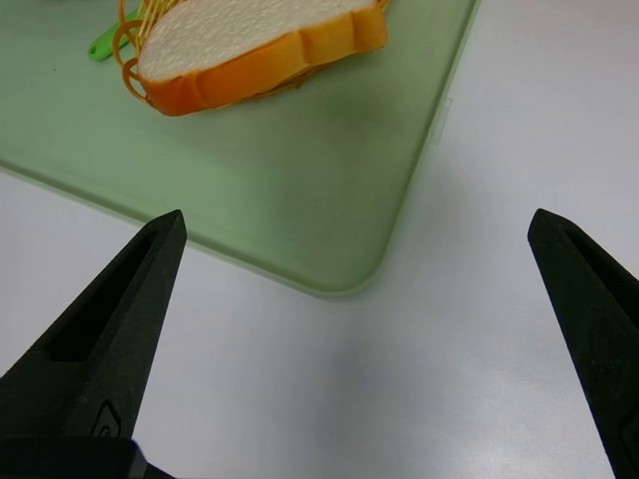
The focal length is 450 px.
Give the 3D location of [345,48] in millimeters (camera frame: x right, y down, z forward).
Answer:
(12, -90, 213)

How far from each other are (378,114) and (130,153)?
0.579 ft

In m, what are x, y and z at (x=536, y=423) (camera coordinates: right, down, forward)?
(0.117, 0.099, 0.240)

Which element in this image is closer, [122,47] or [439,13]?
[439,13]

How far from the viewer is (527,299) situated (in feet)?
0.819

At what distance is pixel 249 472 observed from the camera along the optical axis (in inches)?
10.70

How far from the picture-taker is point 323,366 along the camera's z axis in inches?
10.66

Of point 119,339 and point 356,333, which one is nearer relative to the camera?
point 119,339

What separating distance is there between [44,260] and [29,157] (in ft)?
0.269

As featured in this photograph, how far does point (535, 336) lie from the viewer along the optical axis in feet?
0.808

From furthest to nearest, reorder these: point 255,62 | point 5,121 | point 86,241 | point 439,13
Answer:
point 5,121 > point 86,241 > point 439,13 > point 255,62

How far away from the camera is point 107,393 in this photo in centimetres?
7.3

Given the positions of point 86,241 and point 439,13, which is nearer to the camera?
point 439,13

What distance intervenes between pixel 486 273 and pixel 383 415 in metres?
0.101

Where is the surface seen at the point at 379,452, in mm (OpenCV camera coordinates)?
(34, 122, 257)

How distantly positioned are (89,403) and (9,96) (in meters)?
0.381

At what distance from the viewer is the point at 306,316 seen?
0.277 meters

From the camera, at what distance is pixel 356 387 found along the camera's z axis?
0.264 metres

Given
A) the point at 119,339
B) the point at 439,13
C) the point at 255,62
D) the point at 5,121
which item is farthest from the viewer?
the point at 5,121

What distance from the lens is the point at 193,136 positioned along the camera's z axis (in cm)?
31.0

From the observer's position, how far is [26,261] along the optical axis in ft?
1.086

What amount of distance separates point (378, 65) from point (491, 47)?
68 millimetres

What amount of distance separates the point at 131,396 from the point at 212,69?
17.4 cm
